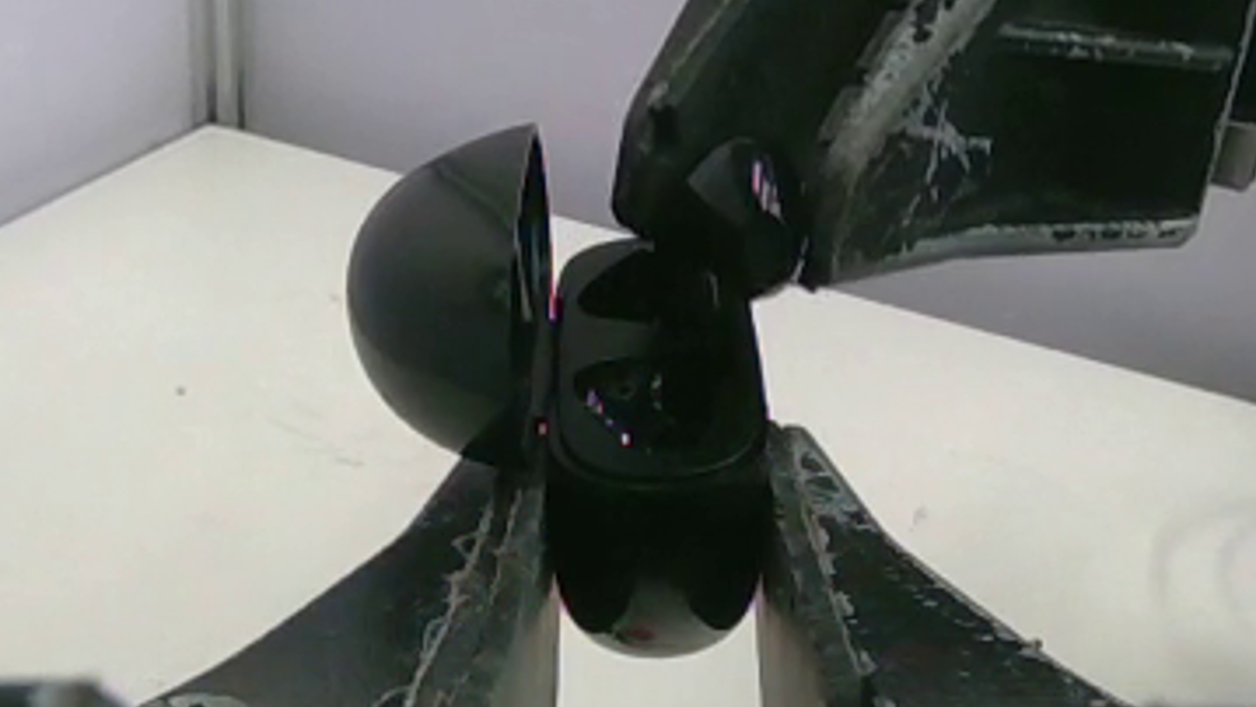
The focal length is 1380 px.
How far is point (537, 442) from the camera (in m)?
0.127
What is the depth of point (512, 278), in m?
0.121
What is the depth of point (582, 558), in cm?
12.6
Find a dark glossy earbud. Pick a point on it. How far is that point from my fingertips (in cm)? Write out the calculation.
Where the fingertips would meet: at (663, 460), depth ≈ 14.9 cm
Dark glossy earbud: at (456, 246), depth ≈ 12.3 cm
Forward = object depth − fingertip depth = 12.3 − 14.9 = -2.6 cm
Right of the fingertips ≈ -1.9 cm
Down from the fingertips ≈ -2.2 cm
Total distance = √(forward² + right² + down²) = √((-2.6)² + (-1.9)² + (-2.2)²) = 3.9 cm
